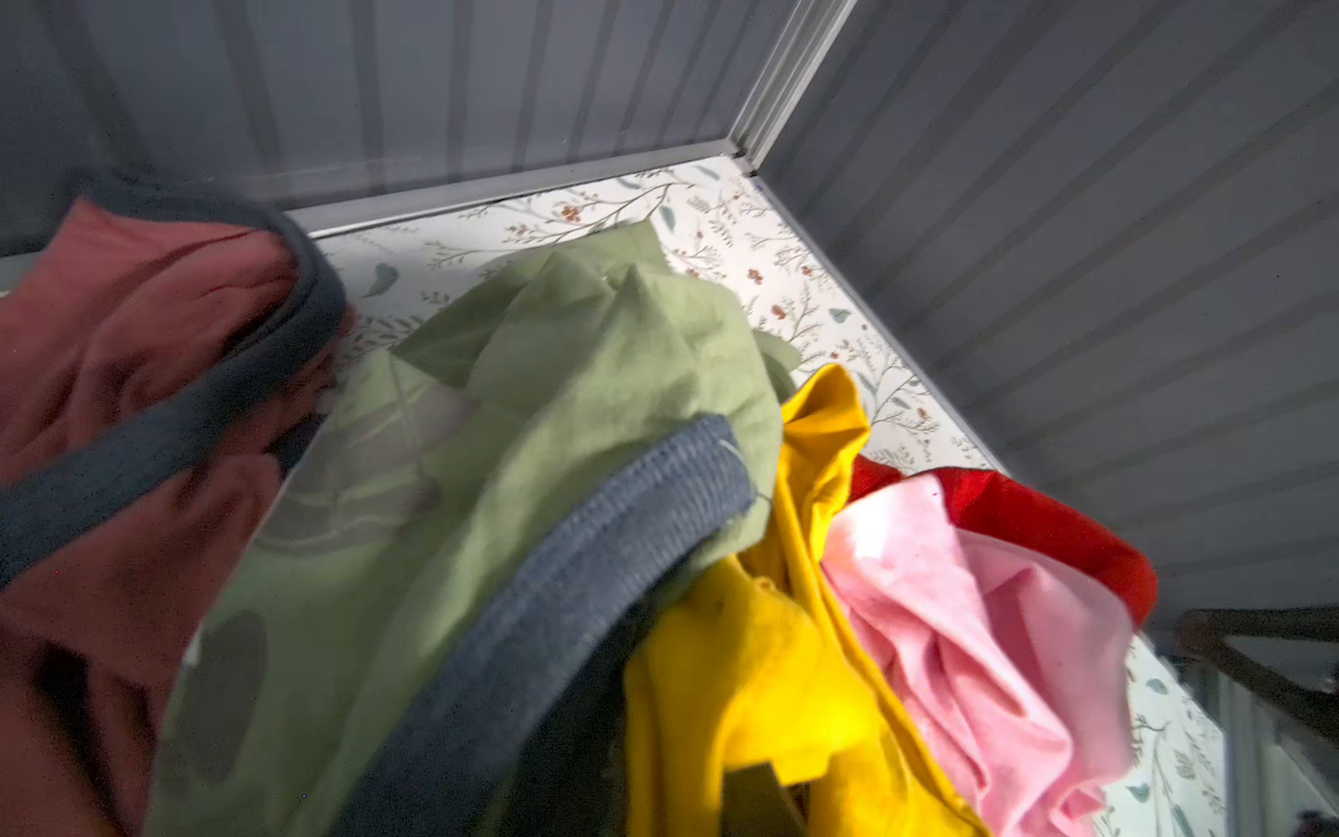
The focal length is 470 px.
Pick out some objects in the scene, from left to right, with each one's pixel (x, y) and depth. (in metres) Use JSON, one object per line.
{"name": "dark red garment", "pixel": [988, 503], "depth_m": 0.282}
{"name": "pink cloth garment", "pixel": [1008, 660], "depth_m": 0.180}

